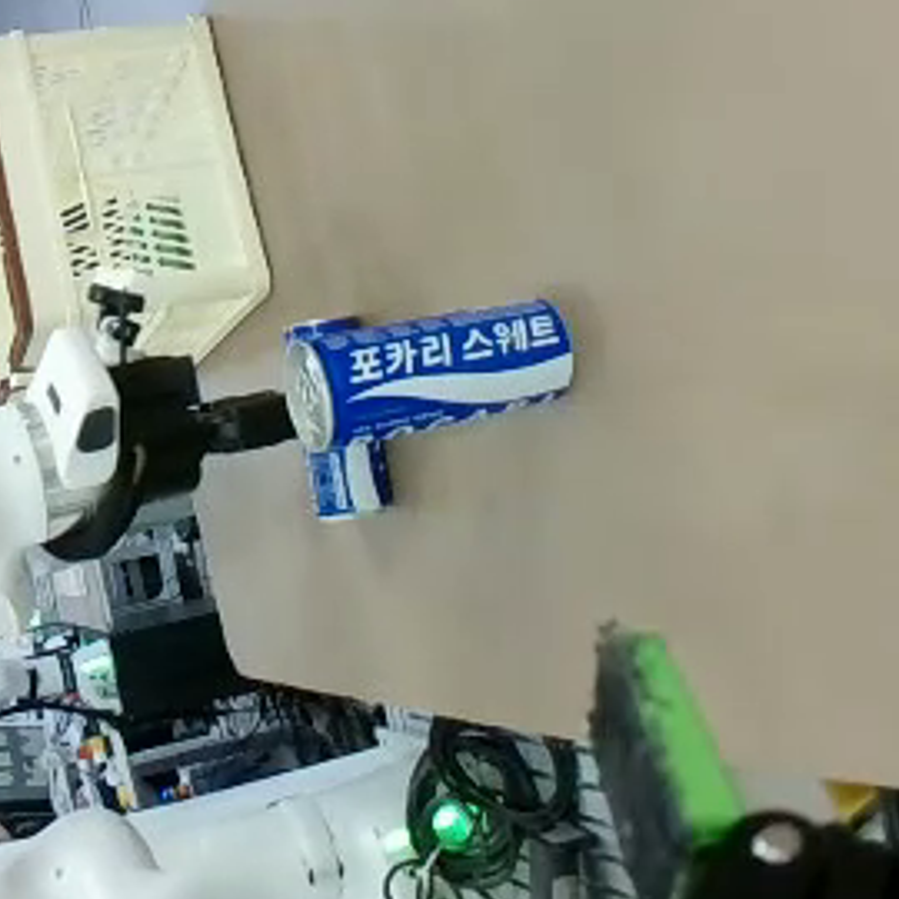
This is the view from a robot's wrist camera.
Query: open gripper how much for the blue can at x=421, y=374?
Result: Roughly 5.0 cm.
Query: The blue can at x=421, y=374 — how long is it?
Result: close to 13.8 cm
